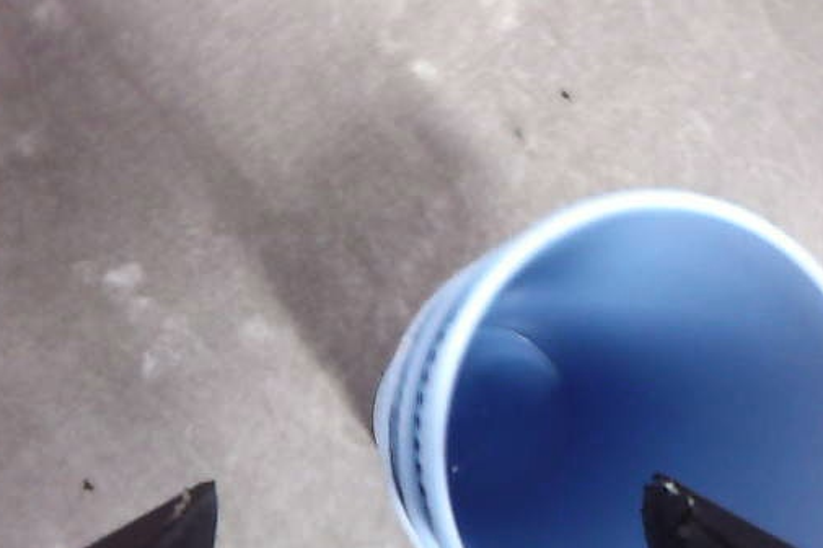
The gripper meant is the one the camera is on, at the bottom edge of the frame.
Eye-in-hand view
Right now, the blue cup near <651, 331> is 3 in from the gripper tips.
